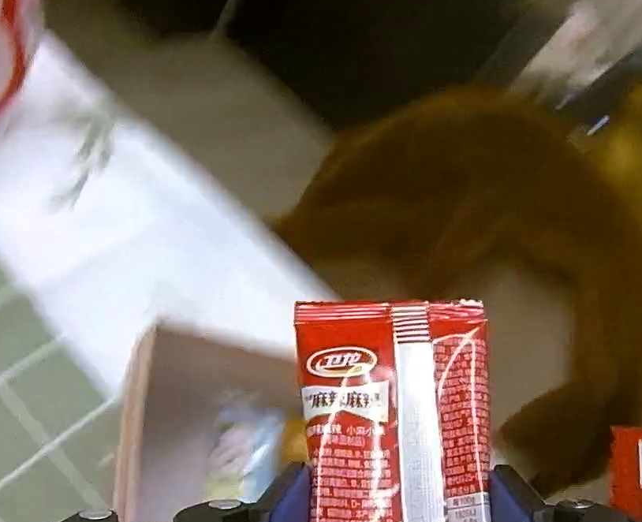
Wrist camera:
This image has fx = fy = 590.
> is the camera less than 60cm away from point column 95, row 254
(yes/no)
yes
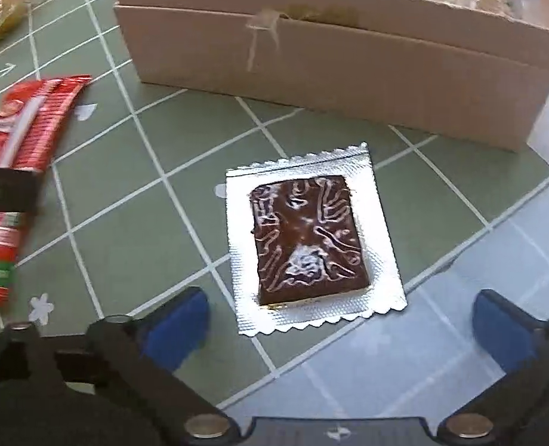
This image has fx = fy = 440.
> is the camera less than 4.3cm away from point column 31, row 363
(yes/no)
no
